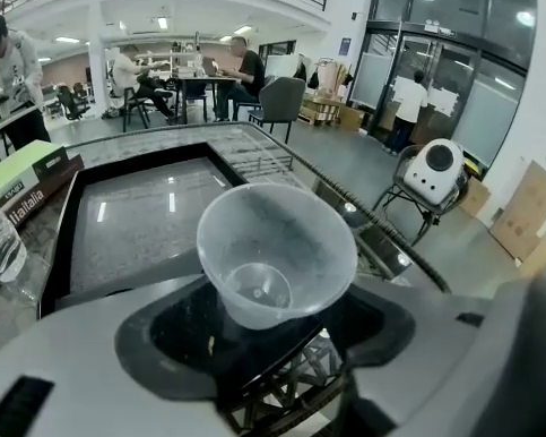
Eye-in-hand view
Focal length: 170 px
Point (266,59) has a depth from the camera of 4.03m.
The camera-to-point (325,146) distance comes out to 2.33m.
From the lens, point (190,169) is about 0.24m away.
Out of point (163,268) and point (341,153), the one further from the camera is point (341,153).
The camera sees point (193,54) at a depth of 2.25m.
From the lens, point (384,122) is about 3.06m away.
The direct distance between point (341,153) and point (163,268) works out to 2.59m.
